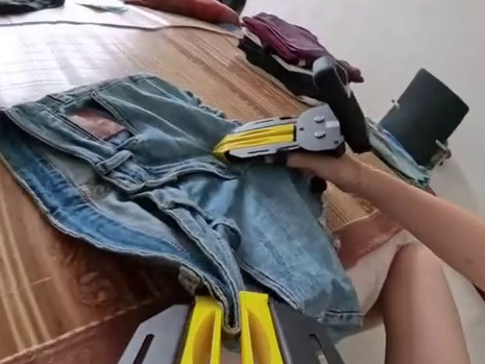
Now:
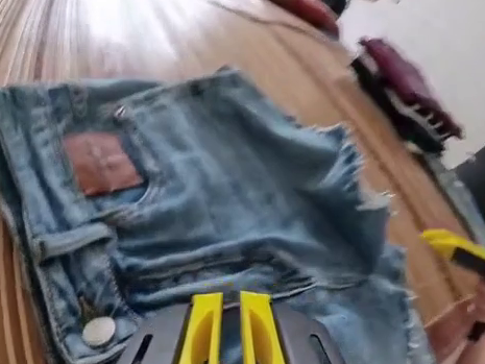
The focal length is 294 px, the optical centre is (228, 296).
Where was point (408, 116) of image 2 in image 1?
[295, 73]
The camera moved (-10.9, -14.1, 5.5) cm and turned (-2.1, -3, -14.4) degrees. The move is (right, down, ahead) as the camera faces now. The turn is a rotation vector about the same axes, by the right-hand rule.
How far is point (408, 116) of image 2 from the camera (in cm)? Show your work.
Same point in image 1: (295, 73)
Lens distortion: too large to triangulate
Depth ≈ 74.1 cm
